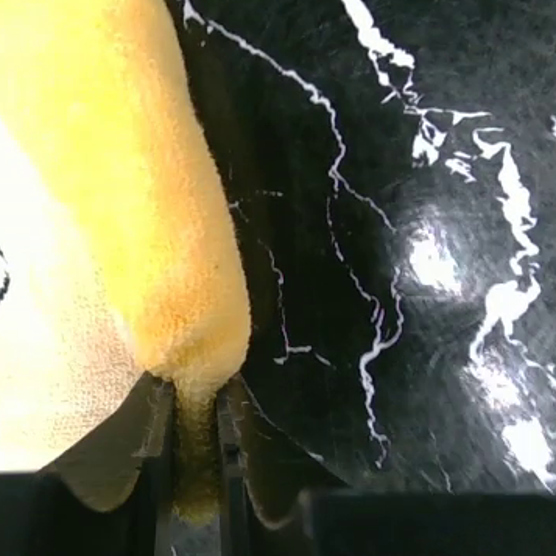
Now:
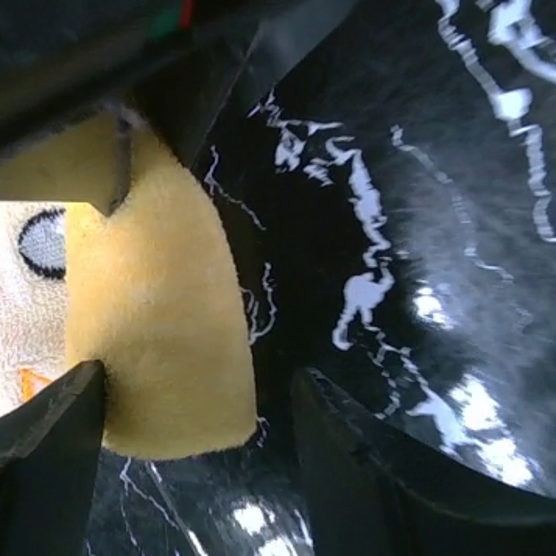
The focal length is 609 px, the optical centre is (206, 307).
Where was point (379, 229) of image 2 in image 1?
[528, 232]
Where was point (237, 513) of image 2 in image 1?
hidden
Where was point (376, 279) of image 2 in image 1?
[521, 288]
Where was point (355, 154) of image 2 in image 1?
[506, 148]
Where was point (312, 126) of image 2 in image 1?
[456, 115]
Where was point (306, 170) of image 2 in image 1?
[446, 164]
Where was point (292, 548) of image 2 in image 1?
out of view
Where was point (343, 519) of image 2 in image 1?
on the gripper
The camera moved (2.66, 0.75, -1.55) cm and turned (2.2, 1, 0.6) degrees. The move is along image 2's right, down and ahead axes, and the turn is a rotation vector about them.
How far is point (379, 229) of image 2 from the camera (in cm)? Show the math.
Match in image 1: (528, 232)
Lens distortion: small
Corrected for the turn = (528, 232) rotated by (-2.2, -1, -0.6) degrees = (513, 253)
Parallax in x = 513 − 379 = 134 px
Pixels from centre = 513 − 206 = 307 px
Depth = (focal length × move right − pixels from centre × move ahead) ÷ parallax = (609 × 2.66 − 307 × (-1.55)) ÷ 134 = (1619.94 − (-475.85)) ÷ 134 = 2095.79 ÷ 134 = 15.6 cm
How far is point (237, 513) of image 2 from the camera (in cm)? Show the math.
Match in image 1: hidden, so can't triangulate
Depth by eye ≈ 17.2 cm
